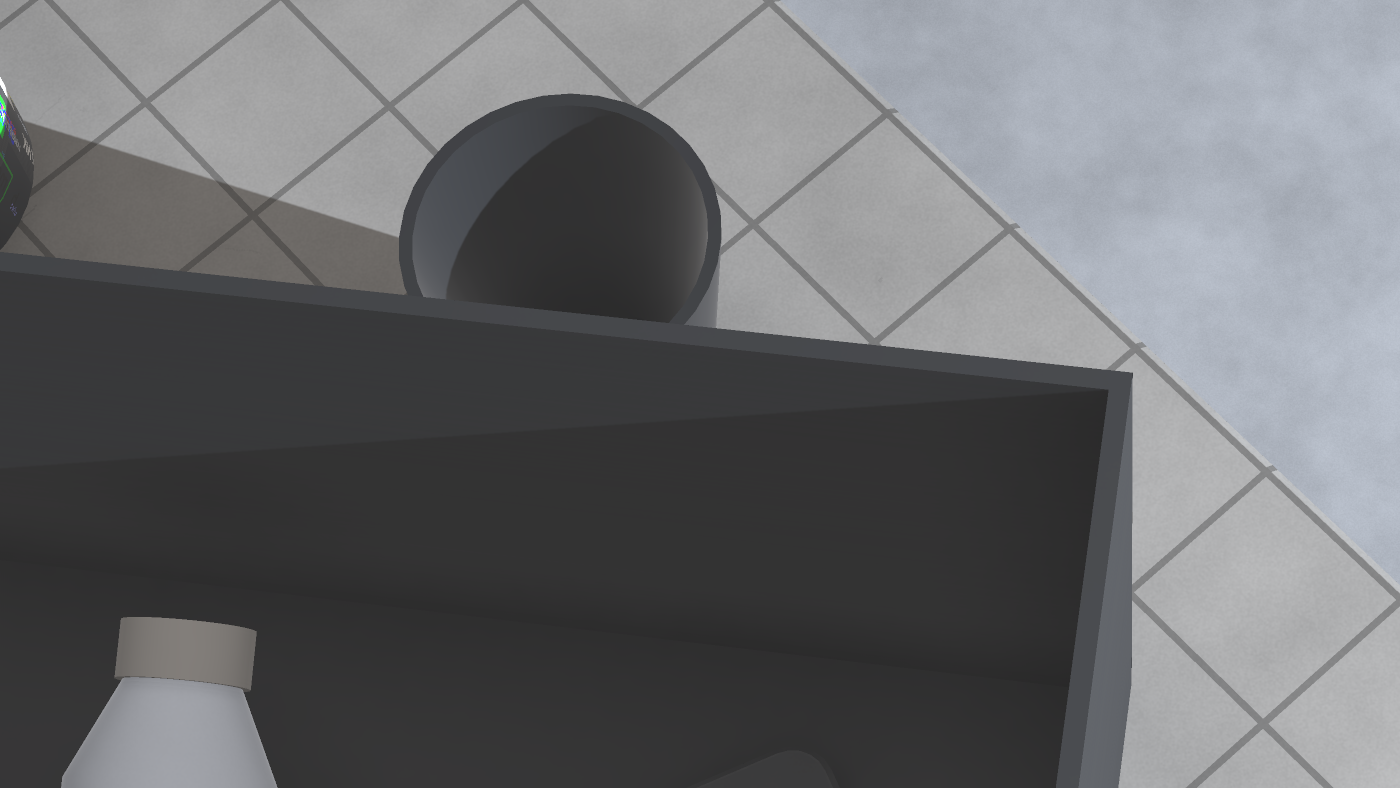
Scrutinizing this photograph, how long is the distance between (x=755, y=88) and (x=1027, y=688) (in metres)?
0.17

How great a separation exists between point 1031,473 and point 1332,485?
3.669ft

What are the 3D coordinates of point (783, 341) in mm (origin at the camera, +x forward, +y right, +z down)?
(766, 16, -10)

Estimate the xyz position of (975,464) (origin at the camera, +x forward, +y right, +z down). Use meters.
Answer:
(0.799, 0.055, 0.014)

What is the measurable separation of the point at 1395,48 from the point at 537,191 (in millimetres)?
1148

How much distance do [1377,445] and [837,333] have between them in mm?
988

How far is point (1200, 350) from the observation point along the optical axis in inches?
75.88

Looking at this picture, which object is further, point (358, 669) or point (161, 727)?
point (358, 669)

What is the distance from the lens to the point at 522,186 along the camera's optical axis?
2.977ft

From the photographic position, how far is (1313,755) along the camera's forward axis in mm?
899

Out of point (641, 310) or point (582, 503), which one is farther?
point (641, 310)

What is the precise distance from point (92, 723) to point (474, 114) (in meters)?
0.18

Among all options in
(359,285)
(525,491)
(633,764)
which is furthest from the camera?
(359,285)

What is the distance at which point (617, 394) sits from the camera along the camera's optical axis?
79.6 cm

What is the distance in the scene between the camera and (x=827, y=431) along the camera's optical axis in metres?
0.80

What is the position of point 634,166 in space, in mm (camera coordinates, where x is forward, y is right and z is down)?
(899, -15, -51)

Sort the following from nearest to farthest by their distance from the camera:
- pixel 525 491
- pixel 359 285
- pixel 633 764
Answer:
pixel 525 491, pixel 633 764, pixel 359 285

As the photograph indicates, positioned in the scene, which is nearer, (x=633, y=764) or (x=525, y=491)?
(x=525, y=491)

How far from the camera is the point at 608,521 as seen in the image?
0.86m

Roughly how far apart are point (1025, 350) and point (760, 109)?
0.09m

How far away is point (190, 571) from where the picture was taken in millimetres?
933

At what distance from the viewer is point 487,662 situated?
3.034 ft

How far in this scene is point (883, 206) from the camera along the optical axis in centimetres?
96.7
